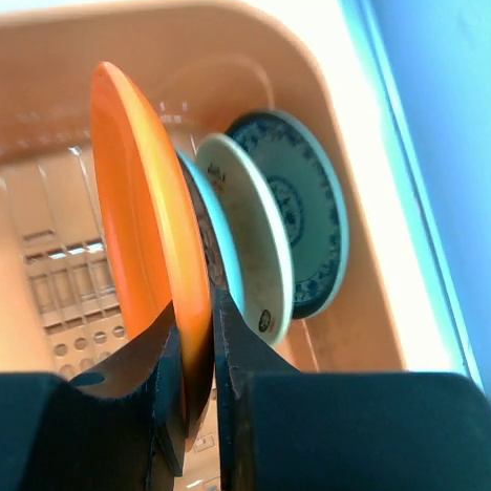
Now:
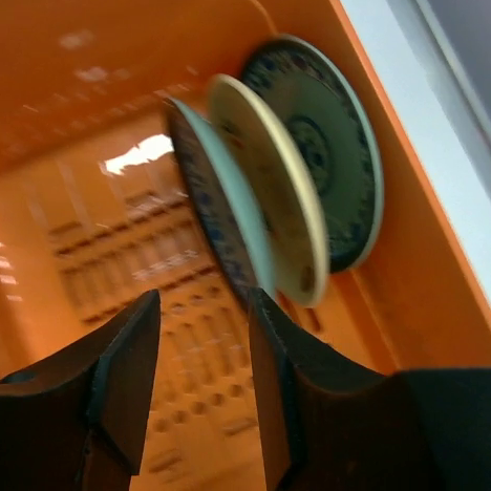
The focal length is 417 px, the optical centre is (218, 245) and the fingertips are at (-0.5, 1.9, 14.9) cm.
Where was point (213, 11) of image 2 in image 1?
[221, 70]
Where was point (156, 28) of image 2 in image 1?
[166, 71]
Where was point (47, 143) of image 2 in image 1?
[30, 149]
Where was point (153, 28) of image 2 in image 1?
[163, 71]
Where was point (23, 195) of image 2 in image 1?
out of view
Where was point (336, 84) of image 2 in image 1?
[321, 168]
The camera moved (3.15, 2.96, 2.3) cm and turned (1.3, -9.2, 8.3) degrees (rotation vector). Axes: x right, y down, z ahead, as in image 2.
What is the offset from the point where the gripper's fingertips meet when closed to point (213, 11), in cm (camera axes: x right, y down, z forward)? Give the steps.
Same point in image 1: (221, 70)
Lens distortion: small
Corrected for the turn = (221, 70) rotated by (-1.3, 9.2, -8.3) degrees = (263, 76)
Disparity in y = 76 - 11 = 65 px
Pixels from centre = 76 - 245 = -169 px
Depth = (focal length * move down - pixels from centre * move ahead) / disparity = (417 * 2.96 - (-169) * 2.3) / 65 = (1234.32 - (-388.7)) / 65 = 1623.02 / 65 = 25.0 cm
Right of the camera ~ -0.3 cm
Down from the camera ~ -14.3 cm
Offset = (right, down, depth) - fingertips = (-0.3, -14.3, 25.0) - (-0.5, 1.9, 14.9) = (0.2, -16.2, 10.1) cm
If I closed now, would that point be between the fingertips? no
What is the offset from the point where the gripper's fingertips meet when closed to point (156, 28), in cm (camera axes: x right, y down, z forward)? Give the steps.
Same point in image 1: (166, 71)
Lens distortion: small
Corrected for the turn = (166, 71) rotated by (-1.3, 9.2, -8.3) degrees = (210, 88)
Disparity in y = 88 - 28 = 60 px
Pixels from centre = 88 - 245 = -157 px
Depth = (focal length * move down - pixels from centre * move ahead) / disparity = (417 * 2.96 - (-157) * 2.3) / 60 = (1234.32 - (-361.1)) / 60 = 1595.42 / 60 = 26.6 cm
Right of the camera = (x - centre x) * depth / focal length = (156 - 218) * 26.6 / 417 = -4.0 cm
Down from the camera = (y - centre y) * depth / focal length = (28 - 245) * 26.6 / 417 = -13.8 cm
Offset = (right, down, depth) - fingertips = (-4.0, -13.8, 26.6) - (-0.5, 1.9, 14.9) = (-3.5, -15.7, 11.7) cm
If I closed now, would that point be between the fingertips? no
